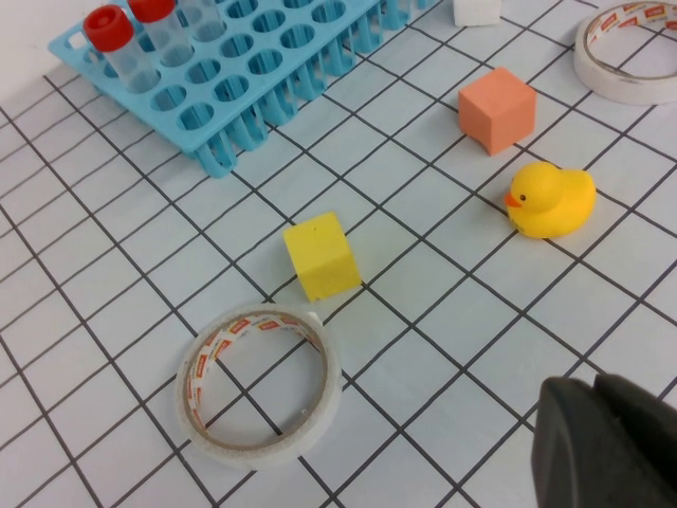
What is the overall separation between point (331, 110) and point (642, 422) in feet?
1.391

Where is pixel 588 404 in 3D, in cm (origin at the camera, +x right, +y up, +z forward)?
(3.8, -2.2, 9.9)

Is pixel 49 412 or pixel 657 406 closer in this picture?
pixel 657 406

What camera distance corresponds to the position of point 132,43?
443mm

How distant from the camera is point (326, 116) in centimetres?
49.0

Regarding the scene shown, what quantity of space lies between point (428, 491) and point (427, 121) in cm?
26.2

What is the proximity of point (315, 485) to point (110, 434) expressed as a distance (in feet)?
0.409

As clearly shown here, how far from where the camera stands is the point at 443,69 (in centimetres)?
49.6

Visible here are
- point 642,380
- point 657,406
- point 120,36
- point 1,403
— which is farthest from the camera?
point 120,36

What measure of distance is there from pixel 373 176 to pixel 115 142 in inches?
8.57

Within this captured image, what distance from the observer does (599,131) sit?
1.420 ft

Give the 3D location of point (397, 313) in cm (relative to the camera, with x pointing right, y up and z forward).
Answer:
(3.3, -3.2, 37.9)

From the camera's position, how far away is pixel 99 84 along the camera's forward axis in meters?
0.485

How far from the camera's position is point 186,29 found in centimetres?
51.4

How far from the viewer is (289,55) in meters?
0.458

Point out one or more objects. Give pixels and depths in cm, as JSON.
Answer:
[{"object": "rack", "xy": [270, 69], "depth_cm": 47.5}]

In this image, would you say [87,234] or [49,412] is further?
[87,234]

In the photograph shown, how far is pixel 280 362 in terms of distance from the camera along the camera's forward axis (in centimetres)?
37.3
